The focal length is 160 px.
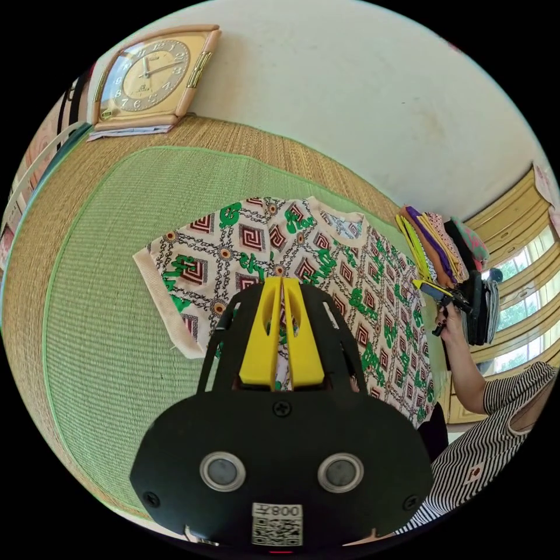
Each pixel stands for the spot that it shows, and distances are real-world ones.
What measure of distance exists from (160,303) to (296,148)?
0.618 meters

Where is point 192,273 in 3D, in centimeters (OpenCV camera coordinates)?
(-12.1, -1.7, 20.1)

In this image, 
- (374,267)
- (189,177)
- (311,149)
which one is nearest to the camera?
(189,177)

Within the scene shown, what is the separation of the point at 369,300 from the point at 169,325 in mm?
377

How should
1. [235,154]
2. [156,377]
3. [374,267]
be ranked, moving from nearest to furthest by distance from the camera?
[156,377] → [235,154] → [374,267]

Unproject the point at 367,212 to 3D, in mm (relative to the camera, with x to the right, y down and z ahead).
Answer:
(302, -264, 510)

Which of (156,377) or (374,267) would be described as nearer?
(156,377)

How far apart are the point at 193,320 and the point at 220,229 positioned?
14.4cm

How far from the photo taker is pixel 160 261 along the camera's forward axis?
0.181 meters

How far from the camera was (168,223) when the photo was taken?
209mm

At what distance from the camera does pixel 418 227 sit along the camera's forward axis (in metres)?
0.583

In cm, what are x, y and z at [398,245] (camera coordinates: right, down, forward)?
(46.3, -16.0, 55.1)

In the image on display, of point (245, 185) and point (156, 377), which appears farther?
point (245, 185)

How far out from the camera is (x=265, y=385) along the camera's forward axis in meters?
0.062

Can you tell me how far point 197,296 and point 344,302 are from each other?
25.4 centimetres

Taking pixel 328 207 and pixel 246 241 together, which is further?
pixel 328 207

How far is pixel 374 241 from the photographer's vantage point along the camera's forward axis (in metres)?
0.453

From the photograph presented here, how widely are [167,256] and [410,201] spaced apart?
1.189 metres

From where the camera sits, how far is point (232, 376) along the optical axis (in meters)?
0.062

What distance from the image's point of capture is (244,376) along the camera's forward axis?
62 mm

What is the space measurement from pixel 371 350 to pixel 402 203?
3.138 feet

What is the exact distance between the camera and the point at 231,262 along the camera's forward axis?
9.13 inches

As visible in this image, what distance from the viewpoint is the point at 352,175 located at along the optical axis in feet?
1.936
